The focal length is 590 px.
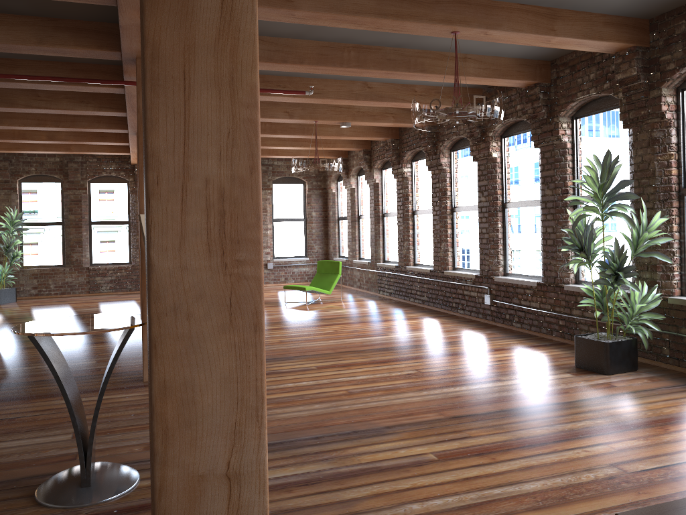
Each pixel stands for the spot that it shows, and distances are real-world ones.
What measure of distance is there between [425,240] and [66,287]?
857 cm

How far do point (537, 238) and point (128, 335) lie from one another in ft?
19.5

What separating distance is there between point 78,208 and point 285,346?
8877mm

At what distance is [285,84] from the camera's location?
761cm

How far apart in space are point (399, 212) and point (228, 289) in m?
10.1

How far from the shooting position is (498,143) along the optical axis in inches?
335

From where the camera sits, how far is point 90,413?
469cm

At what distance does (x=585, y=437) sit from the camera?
12.8 feet

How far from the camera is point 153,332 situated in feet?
4.83

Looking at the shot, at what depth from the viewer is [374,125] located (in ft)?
32.1

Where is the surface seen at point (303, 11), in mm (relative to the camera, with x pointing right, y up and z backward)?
(-313, 1714, -4665)

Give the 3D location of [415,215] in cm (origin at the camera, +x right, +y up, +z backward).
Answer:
(137, 27, -1122)

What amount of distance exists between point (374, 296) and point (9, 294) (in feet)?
25.7

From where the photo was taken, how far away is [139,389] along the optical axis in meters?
5.39

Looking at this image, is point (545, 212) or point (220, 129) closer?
point (220, 129)

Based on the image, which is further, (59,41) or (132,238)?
(132,238)

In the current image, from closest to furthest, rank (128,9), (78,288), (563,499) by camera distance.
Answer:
(563,499), (128,9), (78,288)

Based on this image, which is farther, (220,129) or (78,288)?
(78,288)

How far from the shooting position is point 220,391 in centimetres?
153

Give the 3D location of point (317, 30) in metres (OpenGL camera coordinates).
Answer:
(-0.25, 1.98, -5.90)

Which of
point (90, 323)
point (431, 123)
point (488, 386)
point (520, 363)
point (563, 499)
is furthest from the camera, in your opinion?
point (520, 363)

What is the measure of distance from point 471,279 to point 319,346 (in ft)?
9.86

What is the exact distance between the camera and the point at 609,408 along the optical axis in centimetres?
453
